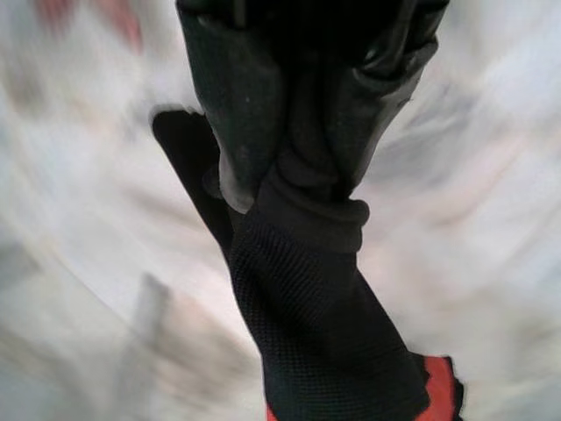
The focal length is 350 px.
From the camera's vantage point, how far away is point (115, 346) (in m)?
0.943

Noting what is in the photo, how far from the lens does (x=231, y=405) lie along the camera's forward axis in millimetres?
977

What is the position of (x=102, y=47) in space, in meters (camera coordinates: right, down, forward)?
(-0.329, -0.316, 0.638)

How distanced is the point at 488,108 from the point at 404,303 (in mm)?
455

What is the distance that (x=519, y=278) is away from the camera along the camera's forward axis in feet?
2.552

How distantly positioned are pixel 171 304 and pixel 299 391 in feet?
2.745

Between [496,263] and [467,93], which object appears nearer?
[467,93]

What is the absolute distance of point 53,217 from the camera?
805 millimetres

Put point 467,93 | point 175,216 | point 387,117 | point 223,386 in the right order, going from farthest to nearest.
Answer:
point 223,386 → point 175,216 → point 467,93 → point 387,117

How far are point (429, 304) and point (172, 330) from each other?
634 mm

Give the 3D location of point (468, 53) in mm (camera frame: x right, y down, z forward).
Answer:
(325, -285, 594)

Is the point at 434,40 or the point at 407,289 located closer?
the point at 434,40

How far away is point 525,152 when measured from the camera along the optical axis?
640 mm

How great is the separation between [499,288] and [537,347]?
18.4 centimetres

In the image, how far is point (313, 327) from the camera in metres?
0.078

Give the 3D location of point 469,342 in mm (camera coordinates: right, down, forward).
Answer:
(456, 299, 834)

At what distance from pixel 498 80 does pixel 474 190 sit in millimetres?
203

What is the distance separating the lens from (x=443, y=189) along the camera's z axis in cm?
68.4

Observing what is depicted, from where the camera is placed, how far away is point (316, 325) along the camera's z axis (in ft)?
0.257

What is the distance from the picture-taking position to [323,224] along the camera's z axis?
69 millimetres

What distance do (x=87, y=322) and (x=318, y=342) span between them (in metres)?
1.014

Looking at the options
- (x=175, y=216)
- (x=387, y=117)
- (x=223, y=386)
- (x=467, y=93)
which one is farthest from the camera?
(x=223, y=386)

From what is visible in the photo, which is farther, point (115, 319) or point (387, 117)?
point (115, 319)
